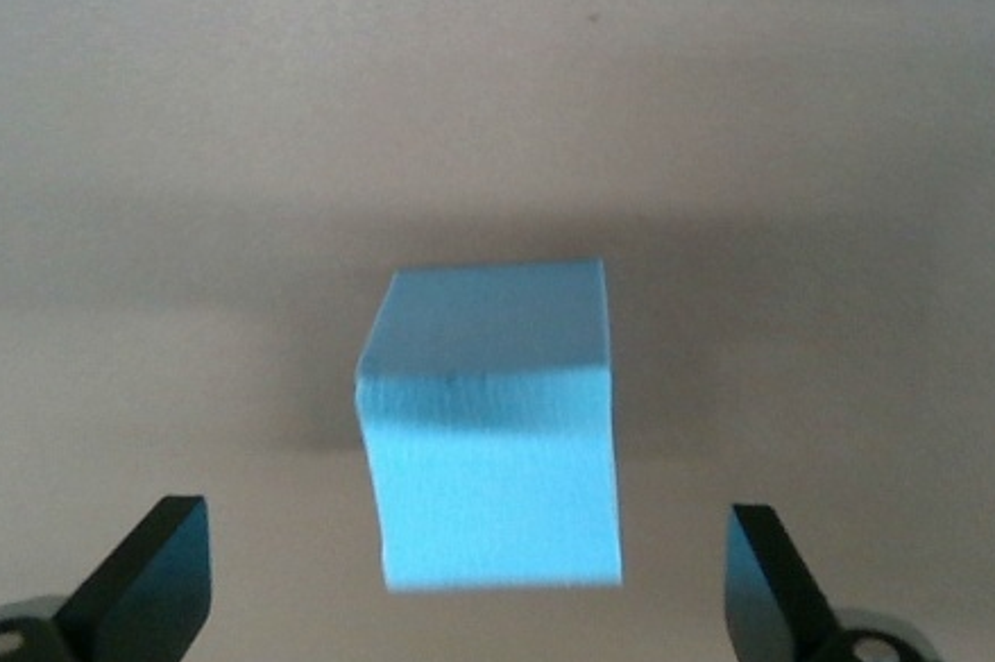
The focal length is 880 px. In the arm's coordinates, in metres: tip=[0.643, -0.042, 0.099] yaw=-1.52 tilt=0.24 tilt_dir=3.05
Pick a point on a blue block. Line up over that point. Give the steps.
Blue block: at (483, 377)
Where the gripper would land: (479, 473)
Gap right in the image ≈ 0.001 m
Gap up in the image ≈ 0.023 m
Image right, in the arm's axes = (cos(yaw), sin(yaw)) = (cos(-1.52), sin(-1.52)) = (0.051, -0.999)
Image up, in the arm's axes = (-sin(yaw), cos(yaw)) = (0.999, 0.051)
Move = gap right * image right + gap up * image up = 0.001 * (0.051, -0.999) + 0.023 * (0.999, 0.051) = (0.023, 0.000) m
Target = tip + move = (0.643, -0.042) + (0.023, 0.000) = (0.666, -0.042) m
Length of the move = sqrt(0.023^2 + 0.000^2) = 0.023 m
Already lined up (within 0.02 m)? 0.023 >= 0.02, so no
